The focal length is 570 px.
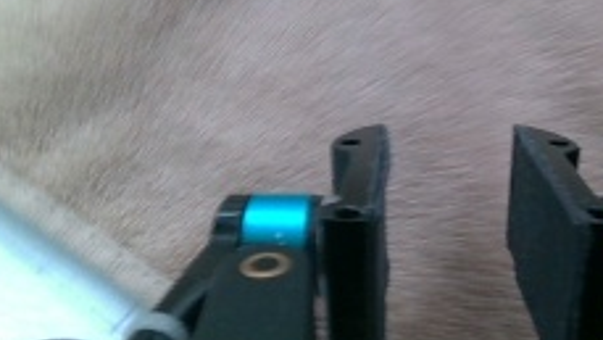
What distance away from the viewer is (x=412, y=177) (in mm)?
140

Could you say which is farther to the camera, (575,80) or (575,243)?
(575,80)

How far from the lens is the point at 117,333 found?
12.6 centimetres

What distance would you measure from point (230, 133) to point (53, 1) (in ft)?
0.250

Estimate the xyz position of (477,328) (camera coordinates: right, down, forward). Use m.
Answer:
(0.038, 0.034, 0.119)

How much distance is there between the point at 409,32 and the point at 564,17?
0.159 ft

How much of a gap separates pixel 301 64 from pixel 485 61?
5.2 cm

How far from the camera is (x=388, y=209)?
0.445ft

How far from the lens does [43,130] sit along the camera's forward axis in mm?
159

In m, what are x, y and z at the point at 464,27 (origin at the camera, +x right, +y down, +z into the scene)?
(0.049, -0.042, 0.163)

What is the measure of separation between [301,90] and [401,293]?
6.2 cm

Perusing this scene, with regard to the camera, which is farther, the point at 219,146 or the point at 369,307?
the point at 219,146

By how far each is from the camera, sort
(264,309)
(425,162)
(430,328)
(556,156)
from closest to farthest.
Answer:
(264,309), (556,156), (430,328), (425,162)

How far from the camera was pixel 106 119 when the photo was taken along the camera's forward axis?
0.159m

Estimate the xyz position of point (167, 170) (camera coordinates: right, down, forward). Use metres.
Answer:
(-0.032, 0.000, 0.148)

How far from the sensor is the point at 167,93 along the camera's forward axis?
0.529 feet

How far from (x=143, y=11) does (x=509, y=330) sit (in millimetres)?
136

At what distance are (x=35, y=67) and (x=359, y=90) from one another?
90mm

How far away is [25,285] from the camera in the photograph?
0.136 m

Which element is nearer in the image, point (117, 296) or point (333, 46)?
point (117, 296)

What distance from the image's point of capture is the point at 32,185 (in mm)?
150

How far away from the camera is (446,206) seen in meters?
0.134

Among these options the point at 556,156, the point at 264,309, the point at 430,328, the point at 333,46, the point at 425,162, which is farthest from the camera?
the point at 333,46
